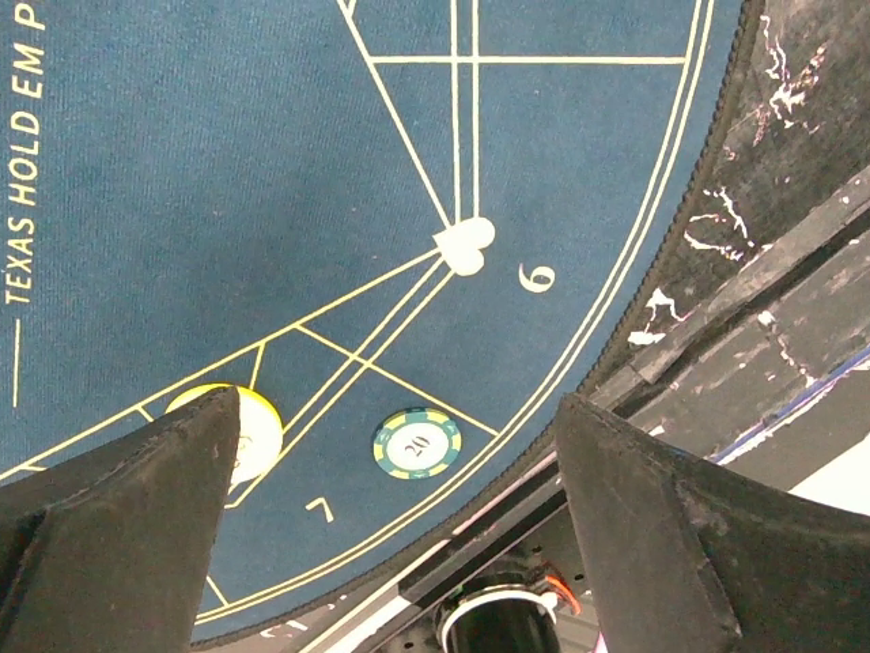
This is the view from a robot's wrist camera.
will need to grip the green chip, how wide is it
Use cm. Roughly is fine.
About 4 cm.

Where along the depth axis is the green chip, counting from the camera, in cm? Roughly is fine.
About 27 cm.

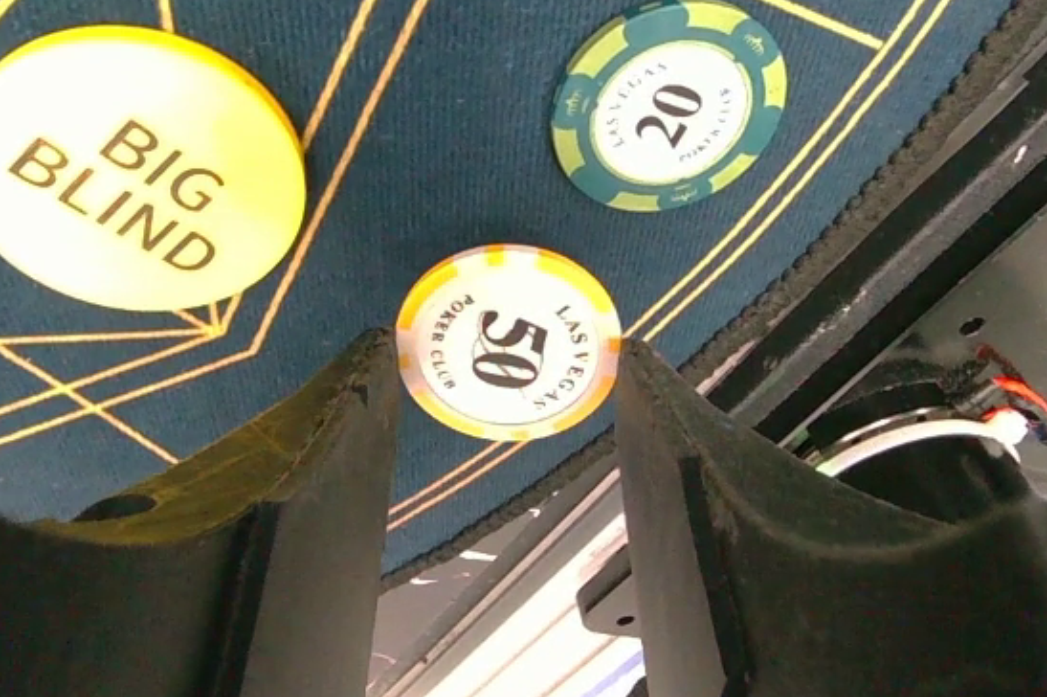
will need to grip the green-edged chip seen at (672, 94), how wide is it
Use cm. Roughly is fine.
About 4 cm.

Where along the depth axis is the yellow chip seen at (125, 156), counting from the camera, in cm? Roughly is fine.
About 12 cm.

